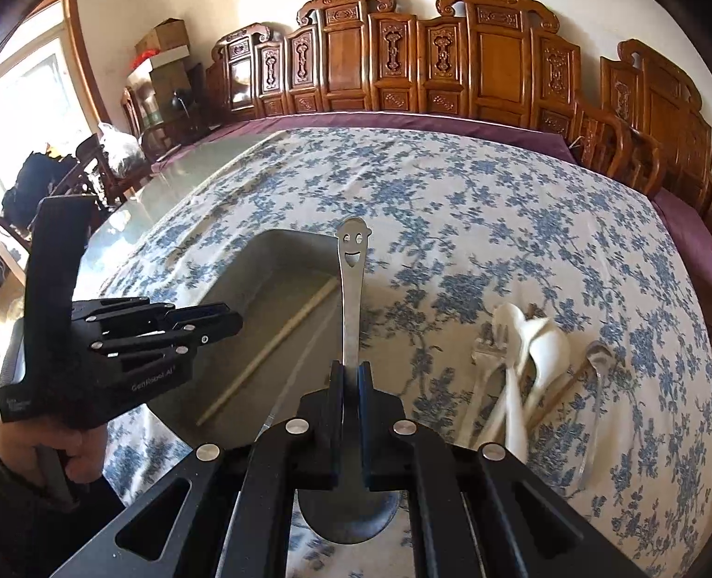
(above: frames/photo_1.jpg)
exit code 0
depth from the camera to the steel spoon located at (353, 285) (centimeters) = 14
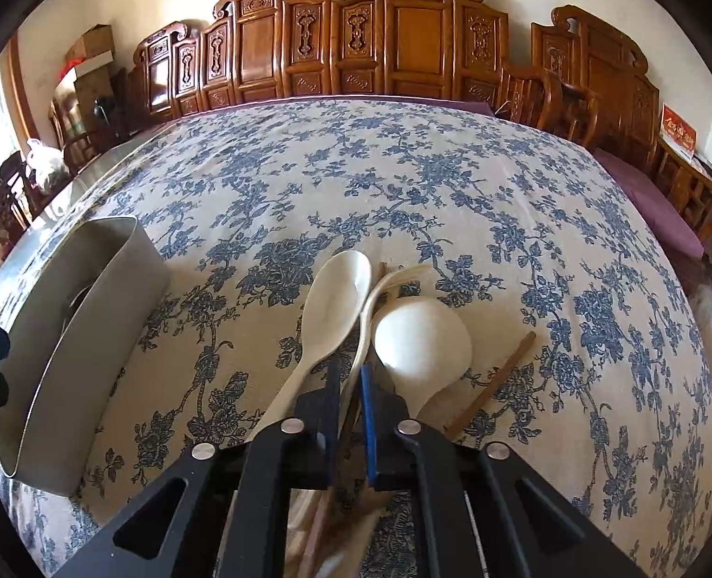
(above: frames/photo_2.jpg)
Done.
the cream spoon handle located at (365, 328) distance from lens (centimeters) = 14
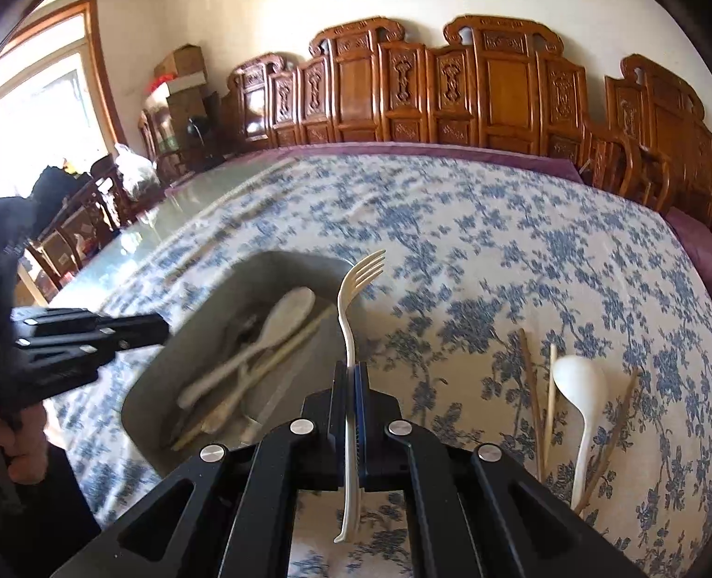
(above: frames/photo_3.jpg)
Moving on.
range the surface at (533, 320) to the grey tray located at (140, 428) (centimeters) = 34
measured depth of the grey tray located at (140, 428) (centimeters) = 16
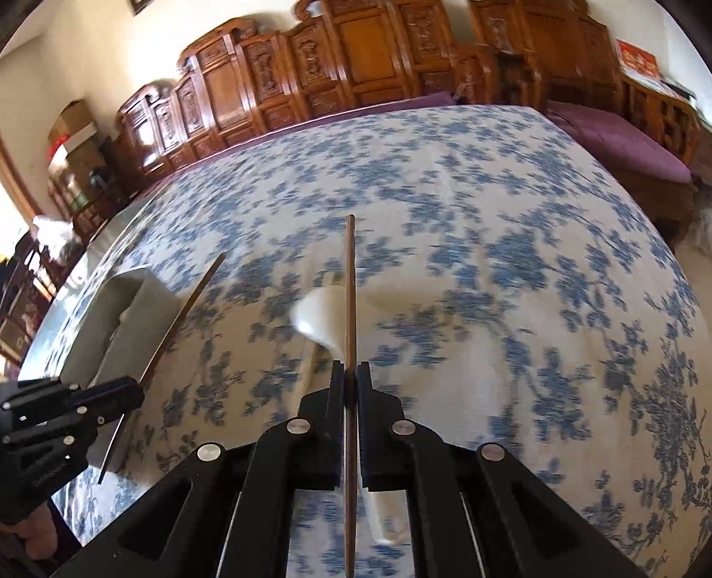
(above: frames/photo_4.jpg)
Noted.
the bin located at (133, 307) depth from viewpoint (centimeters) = 20
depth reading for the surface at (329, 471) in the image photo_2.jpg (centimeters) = 6
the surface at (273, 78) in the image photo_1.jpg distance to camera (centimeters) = 123
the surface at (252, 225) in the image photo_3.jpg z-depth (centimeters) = 45
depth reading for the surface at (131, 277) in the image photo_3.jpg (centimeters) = 41
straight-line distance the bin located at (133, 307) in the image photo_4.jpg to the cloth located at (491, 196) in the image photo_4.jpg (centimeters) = 36
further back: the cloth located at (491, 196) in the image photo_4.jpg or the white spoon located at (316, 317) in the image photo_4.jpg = cloth
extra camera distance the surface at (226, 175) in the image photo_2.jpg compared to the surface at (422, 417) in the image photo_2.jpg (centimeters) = 16
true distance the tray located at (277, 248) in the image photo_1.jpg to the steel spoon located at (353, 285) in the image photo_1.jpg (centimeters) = 18
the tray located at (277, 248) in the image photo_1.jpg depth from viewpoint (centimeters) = 29
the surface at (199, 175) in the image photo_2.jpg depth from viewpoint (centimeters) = 30
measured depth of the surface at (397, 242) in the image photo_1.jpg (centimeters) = 32
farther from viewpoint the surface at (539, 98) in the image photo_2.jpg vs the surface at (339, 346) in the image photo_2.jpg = surface at (539, 98) in the image photo_2.jpg
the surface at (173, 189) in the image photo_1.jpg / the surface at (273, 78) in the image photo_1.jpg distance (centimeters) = 113
